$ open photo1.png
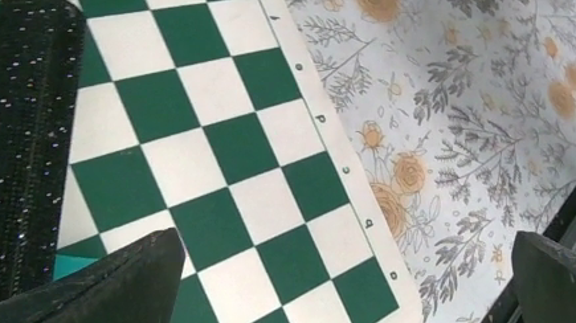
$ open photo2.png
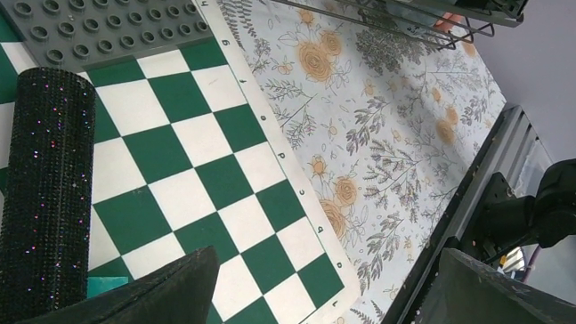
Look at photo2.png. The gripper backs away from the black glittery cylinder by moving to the right.
